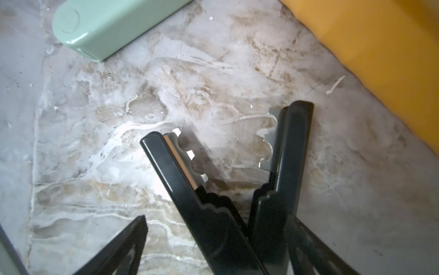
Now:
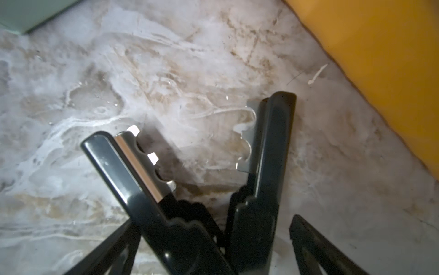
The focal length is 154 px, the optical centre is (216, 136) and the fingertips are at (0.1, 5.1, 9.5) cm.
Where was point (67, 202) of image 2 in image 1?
[121, 188]
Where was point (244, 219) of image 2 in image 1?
[266, 211]
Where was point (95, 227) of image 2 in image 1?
[140, 210]
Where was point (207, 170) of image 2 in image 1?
[232, 168]
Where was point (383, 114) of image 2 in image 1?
[405, 121]
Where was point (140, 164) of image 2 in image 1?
[180, 159]
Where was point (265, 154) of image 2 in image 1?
[285, 154]
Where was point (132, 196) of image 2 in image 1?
[175, 182]
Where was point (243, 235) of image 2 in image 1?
[265, 225]
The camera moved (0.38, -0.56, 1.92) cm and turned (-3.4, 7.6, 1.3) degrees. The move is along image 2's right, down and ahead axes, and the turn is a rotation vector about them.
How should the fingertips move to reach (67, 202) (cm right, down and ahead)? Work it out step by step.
In image 1: (121, 188)
Lens distortion: small
Without the rotation = (121, 188) rotated by (3.4, -7.6, -1.3) degrees = (94, 185)
Shift in x = 94 − 67 = 27 px
Pixels from centre = 94 − 216 = -122 px
Depth = (focal length × move right − pixels from centre × move ahead) ÷ shift = (154 × 0.38 − (-122) × 1.92) ÷ 27 = (58.52 − (-234.24)) ÷ 27 = 292.76 ÷ 27 = 10.8 cm
Right of the camera ≈ -10.5 cm
Down from the camera ≈ 4.3 cm
Offset = (right, down, depth) − fingertips = (-10.5, 4.3, 10.8) − (0.1, 5.1, 9.5) = (-10.6, -0.8, 1.3) cm
Between the fingers? no
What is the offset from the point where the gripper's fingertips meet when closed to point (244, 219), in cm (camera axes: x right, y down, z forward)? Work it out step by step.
In image 1: (266, 211)
Lens distortion: small
Without the rotation = (266, 211) rotated by (3.4, -7.6, -1.3) degrees = (245, 197)
Shift in y = 197 − 219 = -22 px
Pixels from centre = 197 − 136 = 61 px
Depth = (focal length × move down − pixels from centre × move ahead) ÷ shift = (154 × (-0.56) − 61 × 1.92) ÷ (-22) = (-86.24 − 117.12) ÷ (-22) = -203.36 ÷ (-22) = 9.2 cm
Right of the camera ≈ 1.7 cm
Down from the camera ≈ 4.6 cm
Offset = (right, down, depth) − fingertips = (1.7, 4.6, 9.2) − (0.1, 5.1, 9.5) = (1.6, -0.5, -0.3) cm
Between the fingers? yes
